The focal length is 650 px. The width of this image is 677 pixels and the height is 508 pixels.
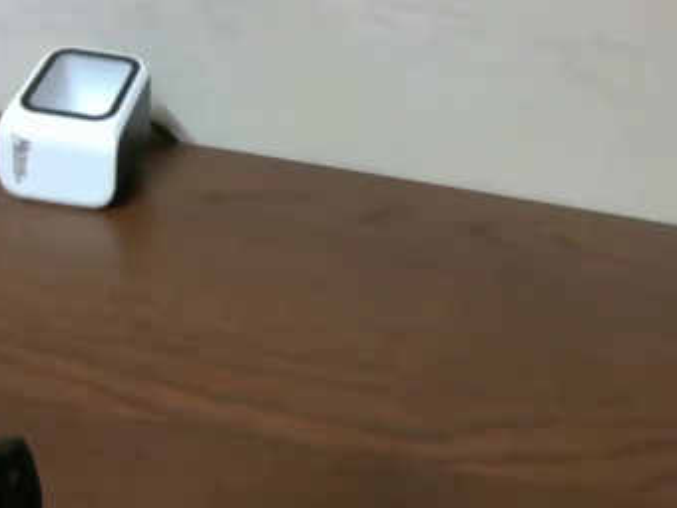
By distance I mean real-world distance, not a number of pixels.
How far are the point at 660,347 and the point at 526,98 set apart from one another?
239 mm

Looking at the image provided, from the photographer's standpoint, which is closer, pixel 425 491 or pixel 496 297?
pixel 425 491

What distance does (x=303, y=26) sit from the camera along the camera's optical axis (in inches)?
21.37

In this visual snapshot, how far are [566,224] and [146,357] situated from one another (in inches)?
14.81

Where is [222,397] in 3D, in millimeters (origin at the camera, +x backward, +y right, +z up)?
(-330, -59, -73)

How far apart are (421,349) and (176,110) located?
13.47 inches

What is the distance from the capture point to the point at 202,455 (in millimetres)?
297

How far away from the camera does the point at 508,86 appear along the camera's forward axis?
0.546 meters

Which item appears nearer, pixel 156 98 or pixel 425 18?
pixel 425 18

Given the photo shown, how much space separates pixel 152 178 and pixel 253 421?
282 millimetres

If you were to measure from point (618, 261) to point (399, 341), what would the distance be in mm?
230

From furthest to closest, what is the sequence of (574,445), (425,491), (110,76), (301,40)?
(301,40) → (110,76) → (574,445) → (425,491)

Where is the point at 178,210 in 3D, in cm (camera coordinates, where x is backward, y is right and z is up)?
(-49.3, -12.1, 3.3)

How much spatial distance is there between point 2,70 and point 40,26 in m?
0.060

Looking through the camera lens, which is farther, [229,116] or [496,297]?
[229,116]

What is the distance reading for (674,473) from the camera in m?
0.323

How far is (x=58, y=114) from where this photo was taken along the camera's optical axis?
46.0cm

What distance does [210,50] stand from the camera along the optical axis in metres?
0.562

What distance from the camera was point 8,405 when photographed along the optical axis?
30.8 centimetres

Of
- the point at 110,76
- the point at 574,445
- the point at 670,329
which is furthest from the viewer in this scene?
the point at 110,76

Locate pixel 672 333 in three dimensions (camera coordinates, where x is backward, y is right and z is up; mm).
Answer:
(-435, 228, -55)

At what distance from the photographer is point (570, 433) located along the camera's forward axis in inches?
13.37

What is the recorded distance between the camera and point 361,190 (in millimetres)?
565
